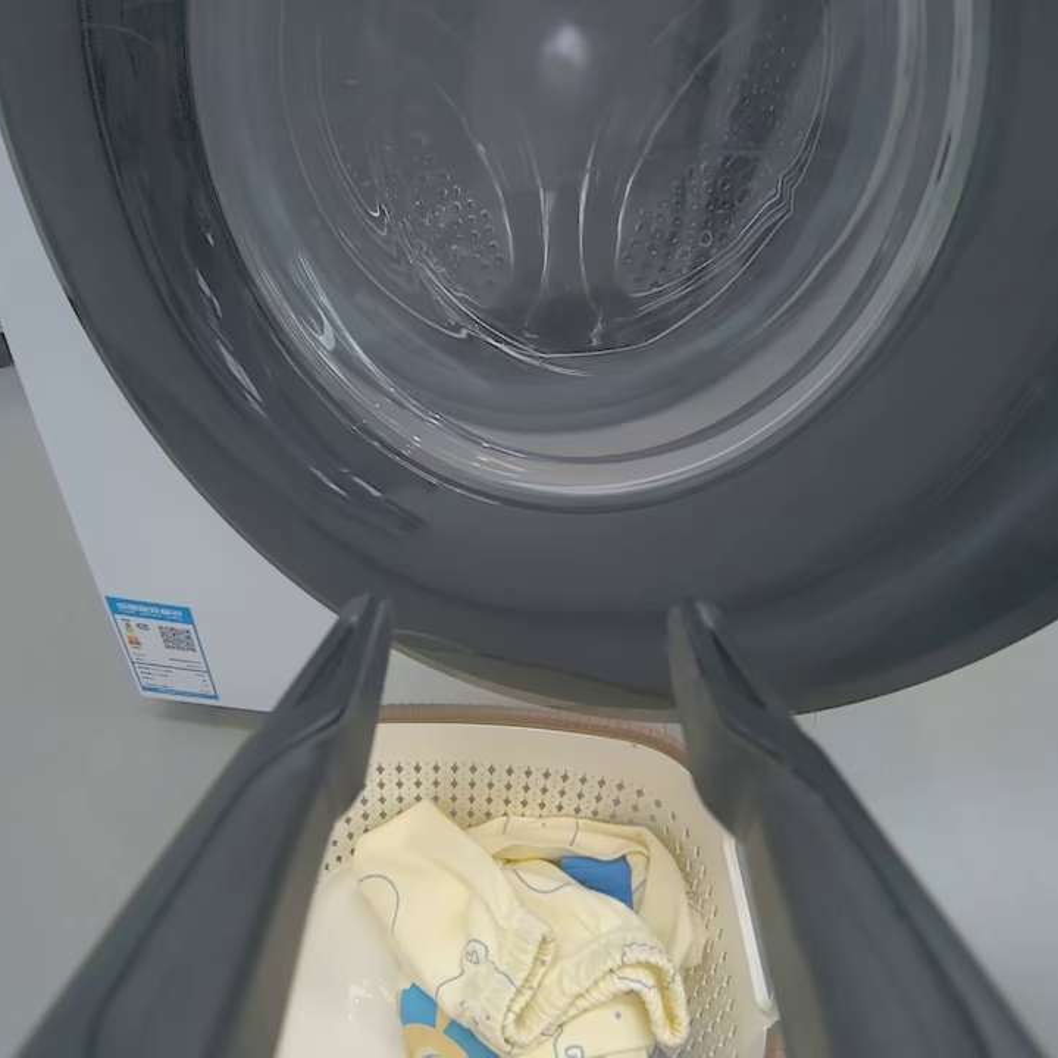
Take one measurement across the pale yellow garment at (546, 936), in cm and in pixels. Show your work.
True span ≈ 18.3 cm
Edge pixels: (379, 918), (699, 954)
Apparent span = √((699 - 379)² + (954 - 918)²) = 322 px
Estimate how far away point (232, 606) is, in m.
0.500
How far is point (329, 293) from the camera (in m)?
0.379
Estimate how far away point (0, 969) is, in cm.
43.9
